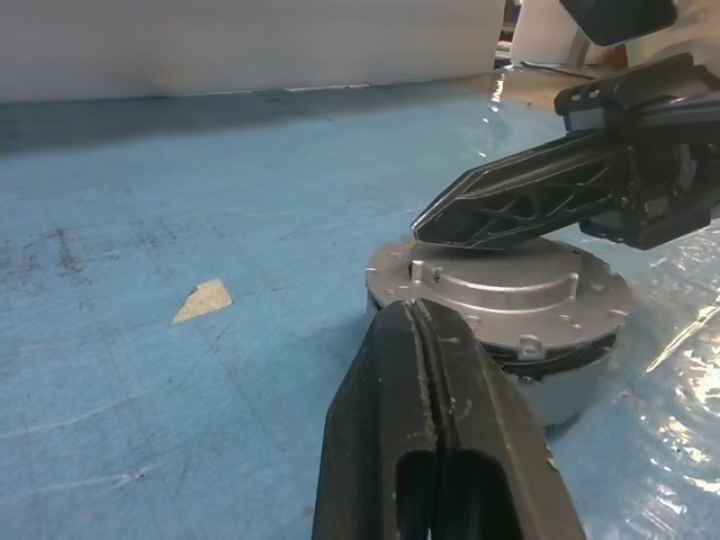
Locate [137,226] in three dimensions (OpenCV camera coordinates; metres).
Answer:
(-0.136, -0.030, 0.269)

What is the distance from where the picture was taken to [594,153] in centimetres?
14.5

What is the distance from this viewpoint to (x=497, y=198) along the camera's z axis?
0.479 ft

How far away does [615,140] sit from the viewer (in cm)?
14.4

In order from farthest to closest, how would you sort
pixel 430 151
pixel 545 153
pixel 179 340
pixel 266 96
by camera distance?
pixel 266 96, pixel 430 151, pixel 179 340, pixel 545 153

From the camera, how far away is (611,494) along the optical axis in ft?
0.45

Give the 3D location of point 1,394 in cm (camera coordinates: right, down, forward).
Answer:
(-12.9, 4.3, 15.7)

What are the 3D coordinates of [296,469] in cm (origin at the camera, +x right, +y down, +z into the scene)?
(-2.0, 6.1, 13.7)

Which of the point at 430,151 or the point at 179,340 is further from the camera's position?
the point at 430,151

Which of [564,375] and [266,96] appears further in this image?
[266,96]

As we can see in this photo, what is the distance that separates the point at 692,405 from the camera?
172 millimetres

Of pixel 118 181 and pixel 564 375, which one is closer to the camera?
pixel 564 375

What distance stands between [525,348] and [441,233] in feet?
0.16

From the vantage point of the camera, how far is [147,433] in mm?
145

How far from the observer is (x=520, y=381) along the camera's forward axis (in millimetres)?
128

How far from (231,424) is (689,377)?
0.19m

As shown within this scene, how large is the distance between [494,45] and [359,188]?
2.194 ft

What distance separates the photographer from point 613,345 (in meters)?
0.14

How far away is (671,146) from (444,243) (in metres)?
0.08

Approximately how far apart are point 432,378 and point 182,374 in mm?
129

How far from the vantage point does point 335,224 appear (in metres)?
0.29

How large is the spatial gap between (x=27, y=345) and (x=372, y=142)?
0.35 meters

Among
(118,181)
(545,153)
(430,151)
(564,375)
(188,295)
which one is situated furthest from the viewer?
(430,151)
